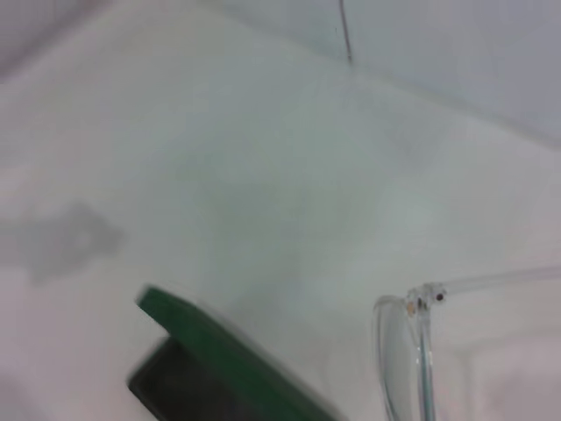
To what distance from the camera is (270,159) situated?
550 mm

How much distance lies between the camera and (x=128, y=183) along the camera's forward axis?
0.577m

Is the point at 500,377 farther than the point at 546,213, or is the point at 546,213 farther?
the point at 546,213

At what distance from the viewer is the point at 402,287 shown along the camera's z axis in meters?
0.434

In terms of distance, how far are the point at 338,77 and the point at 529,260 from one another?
28.6 cm

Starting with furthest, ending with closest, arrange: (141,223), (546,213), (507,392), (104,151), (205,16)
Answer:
1. (205,16)
2. (104,151)
3. (141,223)
4. (546,213)
5. (507,392)

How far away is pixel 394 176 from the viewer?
50.2 cm

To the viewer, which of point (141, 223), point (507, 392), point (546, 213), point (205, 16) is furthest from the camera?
point (205, 16)

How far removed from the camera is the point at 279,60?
0.641 meters

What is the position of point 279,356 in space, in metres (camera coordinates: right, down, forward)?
(-0.006, 0.114, 0.420)

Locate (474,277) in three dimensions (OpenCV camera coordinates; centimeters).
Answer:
(15.0, 5.3, 42.6)

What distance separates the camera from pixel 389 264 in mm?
449

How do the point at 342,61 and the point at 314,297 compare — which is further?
the point at 342,61

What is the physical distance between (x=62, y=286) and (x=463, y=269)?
36.7 centimetres

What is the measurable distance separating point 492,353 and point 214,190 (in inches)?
11.73

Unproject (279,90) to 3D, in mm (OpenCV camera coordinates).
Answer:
(-8, -138, 608)

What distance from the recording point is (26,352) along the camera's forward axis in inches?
18.73

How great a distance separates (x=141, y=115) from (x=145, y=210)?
15.3 cm

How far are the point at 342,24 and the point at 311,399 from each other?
1.181 ft

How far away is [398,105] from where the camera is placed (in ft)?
1.808

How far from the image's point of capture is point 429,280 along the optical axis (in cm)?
43.2

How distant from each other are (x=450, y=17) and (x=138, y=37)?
0.471m
